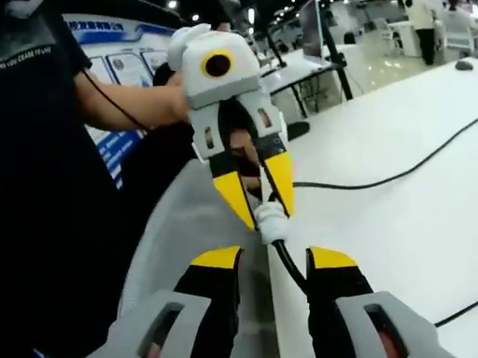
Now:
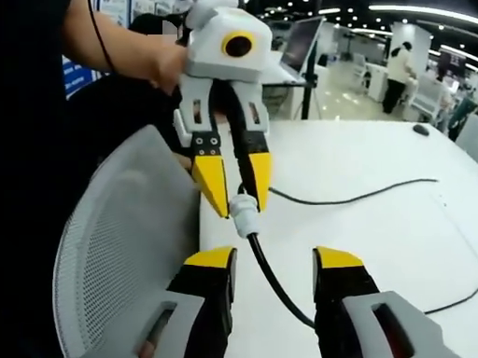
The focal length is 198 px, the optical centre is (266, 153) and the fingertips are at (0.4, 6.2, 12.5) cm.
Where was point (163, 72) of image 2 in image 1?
[178, 113]
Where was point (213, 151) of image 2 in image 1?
[228, 169]
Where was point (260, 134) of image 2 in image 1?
[274, 136]
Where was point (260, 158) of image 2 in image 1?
[277, 161]
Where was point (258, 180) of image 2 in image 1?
[278, 184]
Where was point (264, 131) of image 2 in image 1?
[279, 132]
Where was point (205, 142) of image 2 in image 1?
[221, 163]
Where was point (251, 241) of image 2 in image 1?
[277, 247]
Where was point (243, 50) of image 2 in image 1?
[224, 67]
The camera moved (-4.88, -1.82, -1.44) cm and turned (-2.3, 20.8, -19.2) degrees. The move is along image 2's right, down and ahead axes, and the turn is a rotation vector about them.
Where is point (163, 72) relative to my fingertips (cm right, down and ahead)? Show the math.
Same point in image 1: (178, 113)
Lens distortion: too large to triangulate
Depth ≈ 19.7 cm
Right of the camera ≈ -12.1 cm
Down from the camera ≈ -9.6 cm
From the fingertips = (right, down, depth) - fingertips = (-12.1, -9.6, 19.7) - (0.4, 6.2, 12.5) = (-12.5, -15.8, 7.2) cm
Would closing now pinch that exact spot? no
